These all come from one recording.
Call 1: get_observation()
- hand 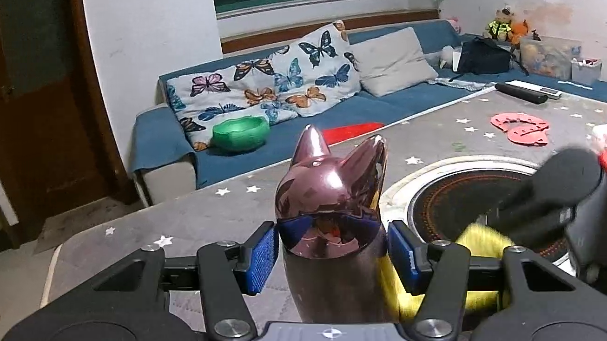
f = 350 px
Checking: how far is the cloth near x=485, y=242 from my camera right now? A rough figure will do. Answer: 7 in
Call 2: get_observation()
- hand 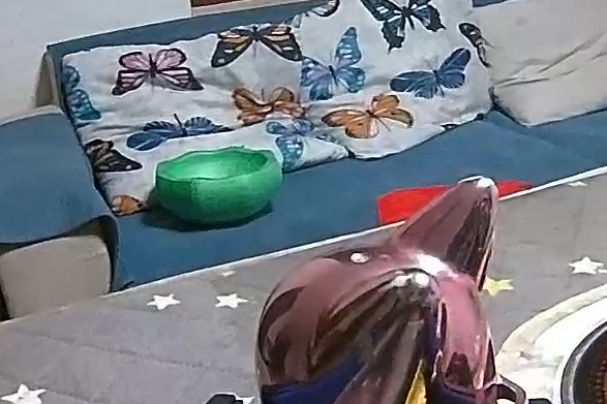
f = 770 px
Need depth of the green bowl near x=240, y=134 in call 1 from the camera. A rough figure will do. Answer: 56 in
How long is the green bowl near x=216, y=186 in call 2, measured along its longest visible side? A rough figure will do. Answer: 10 in
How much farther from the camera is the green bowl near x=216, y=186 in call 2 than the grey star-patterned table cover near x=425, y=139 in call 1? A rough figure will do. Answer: 32 in
